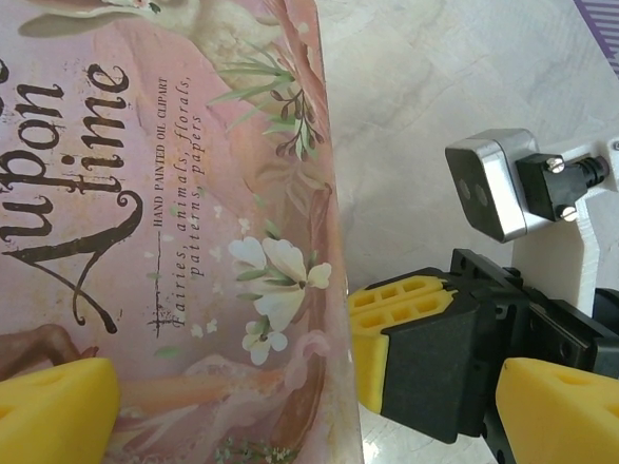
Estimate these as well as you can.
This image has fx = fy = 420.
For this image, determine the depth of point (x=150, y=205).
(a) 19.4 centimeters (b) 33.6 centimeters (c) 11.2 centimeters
c
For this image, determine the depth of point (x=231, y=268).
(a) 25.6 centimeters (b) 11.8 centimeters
b
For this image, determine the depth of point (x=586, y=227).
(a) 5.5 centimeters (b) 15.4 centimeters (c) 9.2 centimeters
b
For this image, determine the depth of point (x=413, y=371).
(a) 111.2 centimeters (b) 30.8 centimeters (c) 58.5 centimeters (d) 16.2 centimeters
d
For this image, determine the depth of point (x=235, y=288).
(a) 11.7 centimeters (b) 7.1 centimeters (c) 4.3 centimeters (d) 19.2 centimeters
a
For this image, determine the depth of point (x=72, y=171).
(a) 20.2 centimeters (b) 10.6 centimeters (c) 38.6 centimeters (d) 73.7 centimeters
b
